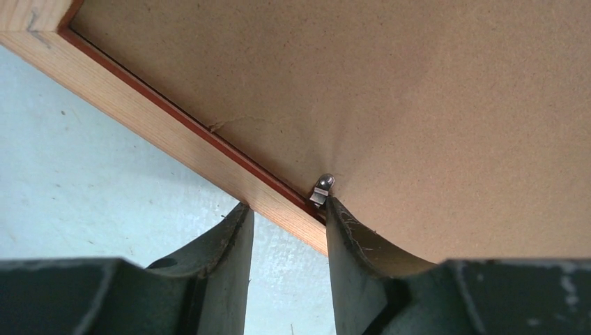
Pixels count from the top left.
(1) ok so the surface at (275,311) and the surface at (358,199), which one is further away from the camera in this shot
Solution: the surface at (275,311)
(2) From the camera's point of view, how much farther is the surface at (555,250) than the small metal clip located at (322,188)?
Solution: about 5.2 cm
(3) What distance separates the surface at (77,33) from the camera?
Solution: about 10.0 cm
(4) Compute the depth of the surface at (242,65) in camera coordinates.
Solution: about 11.2 cm
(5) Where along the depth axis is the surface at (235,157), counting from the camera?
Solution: about 12.8 cm
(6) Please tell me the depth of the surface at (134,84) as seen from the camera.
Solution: about 10.8 cm
